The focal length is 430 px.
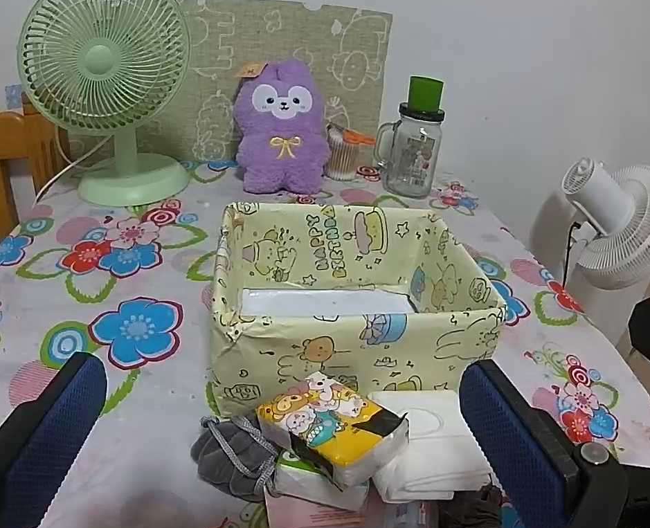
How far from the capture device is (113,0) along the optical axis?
0.36 meters

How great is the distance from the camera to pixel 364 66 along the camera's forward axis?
670 mm

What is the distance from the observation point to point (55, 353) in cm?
30.3

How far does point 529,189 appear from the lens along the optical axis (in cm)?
86.9

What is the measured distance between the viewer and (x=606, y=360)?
1.226ft

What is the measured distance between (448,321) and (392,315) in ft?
0.12

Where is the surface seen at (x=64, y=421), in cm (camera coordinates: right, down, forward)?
(-5.8, 3.7, 7.9)

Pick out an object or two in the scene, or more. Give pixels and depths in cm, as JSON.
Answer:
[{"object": "green desk fan", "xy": [107, 77], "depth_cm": 40.0}, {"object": "yellow cartoon-print box", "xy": [332, 340], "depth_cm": 24.6}, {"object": "purple plush", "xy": [280, 129], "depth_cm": 58.6}, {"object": "grey drawstring pouch", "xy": [228, 454], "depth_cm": 22.5}, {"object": "colourful tissue pack", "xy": [332, 426], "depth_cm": 21.0}, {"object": "folded white cloth", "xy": [429, 443], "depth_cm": 22.7}]

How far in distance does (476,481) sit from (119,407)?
247 mm

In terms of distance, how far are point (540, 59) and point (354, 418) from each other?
812 millimetres

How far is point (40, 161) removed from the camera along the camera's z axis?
23.54 inches

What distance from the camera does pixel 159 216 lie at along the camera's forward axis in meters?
0.52

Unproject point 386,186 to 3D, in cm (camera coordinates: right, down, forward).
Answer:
(10.0, -12.3, 67.1)

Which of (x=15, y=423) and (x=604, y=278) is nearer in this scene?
(x=15, y=423)

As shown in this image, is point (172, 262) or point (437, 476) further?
point (172, 262)

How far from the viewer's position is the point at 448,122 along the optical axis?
752 mm

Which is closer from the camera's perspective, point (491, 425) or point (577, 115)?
point (491, 425)

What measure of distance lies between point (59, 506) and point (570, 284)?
124.5 centimetres
